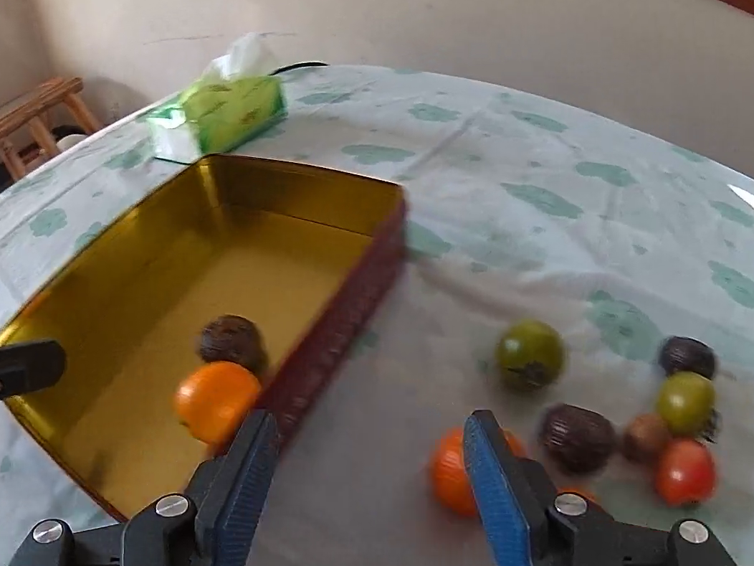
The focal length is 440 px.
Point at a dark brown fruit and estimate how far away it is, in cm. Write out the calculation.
Pixel: (231, 341)
Edge pixels: (201, 332), (266, 353)
Size in the image = √((266 − 201)² + (353 − 332)²) = 68 px
True size ≈ 3.7 cm
Distance from the camera = focal length × true size / size in the image = 440 × 3.7 / 68 = 23.9 cm
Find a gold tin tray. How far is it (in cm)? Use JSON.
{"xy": [293, 211], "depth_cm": 32.1}
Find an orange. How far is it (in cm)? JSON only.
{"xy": [214, 399], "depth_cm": 18.7}
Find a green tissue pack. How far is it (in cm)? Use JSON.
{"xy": [218, 110], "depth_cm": 39.3}
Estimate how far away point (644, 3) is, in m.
0.551
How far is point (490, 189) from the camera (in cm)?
34.7
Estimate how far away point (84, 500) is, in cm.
17.7
